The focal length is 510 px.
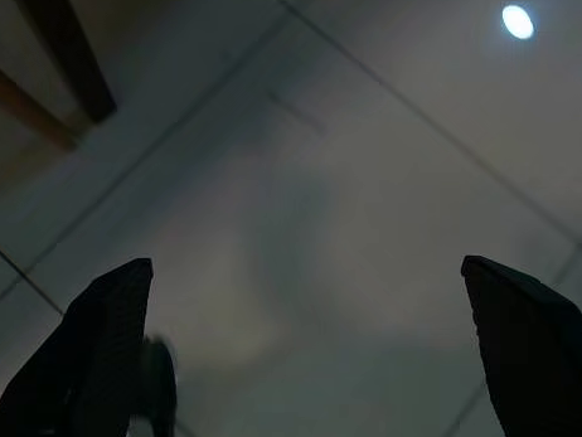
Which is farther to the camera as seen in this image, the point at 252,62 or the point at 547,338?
the point at 252,62

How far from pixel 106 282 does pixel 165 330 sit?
0.61 m

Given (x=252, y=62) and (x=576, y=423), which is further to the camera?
(x=252, y=62)

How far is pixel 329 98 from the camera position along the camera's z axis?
0.81 metres

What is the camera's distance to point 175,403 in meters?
0.65

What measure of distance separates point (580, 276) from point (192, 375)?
0.57 meters

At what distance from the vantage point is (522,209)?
783 mm

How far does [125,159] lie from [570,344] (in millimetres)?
735

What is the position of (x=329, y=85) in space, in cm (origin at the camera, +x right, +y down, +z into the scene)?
(6.0, -21.5, 82.2)

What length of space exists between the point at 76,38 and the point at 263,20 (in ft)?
1.19

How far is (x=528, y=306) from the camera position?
0.297 ft

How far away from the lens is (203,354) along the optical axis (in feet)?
2.19

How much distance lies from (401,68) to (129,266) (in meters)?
0.81

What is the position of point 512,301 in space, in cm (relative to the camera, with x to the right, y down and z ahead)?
(4.1, 1.5, 9.6)

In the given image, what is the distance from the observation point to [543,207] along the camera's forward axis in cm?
78.9

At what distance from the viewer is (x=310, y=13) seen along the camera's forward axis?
860 mm

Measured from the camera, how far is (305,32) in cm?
84.9

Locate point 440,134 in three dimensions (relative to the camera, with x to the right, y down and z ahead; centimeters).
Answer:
(23.2, -13.2, 80.9)

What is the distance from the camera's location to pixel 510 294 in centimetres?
9.7

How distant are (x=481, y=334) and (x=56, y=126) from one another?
749 millimetres
